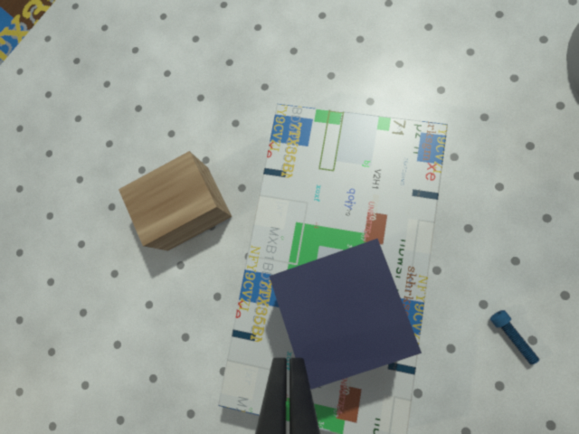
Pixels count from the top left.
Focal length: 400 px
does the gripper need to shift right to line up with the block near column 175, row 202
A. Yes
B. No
B
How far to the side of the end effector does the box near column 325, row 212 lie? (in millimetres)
right 20mm
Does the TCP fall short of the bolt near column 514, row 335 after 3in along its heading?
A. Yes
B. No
B
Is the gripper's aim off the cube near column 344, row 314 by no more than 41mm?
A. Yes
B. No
A
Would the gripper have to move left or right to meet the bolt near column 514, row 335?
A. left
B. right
B
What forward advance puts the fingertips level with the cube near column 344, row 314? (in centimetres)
0.7cm
